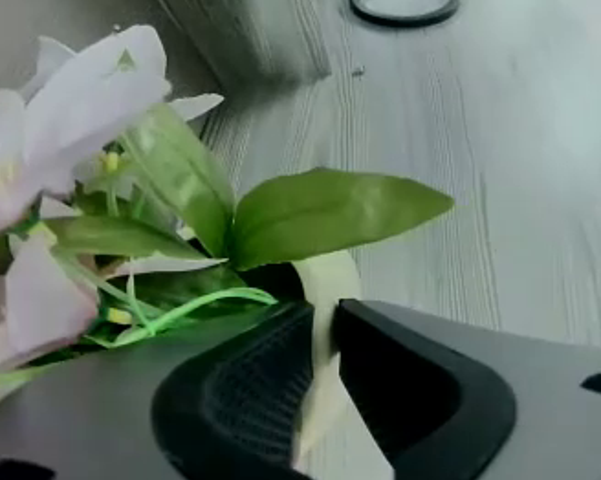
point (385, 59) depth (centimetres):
23
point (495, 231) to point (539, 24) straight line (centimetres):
28
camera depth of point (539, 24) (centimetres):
19
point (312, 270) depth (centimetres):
12
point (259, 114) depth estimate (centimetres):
25
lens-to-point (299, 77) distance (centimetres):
24
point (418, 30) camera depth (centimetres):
23
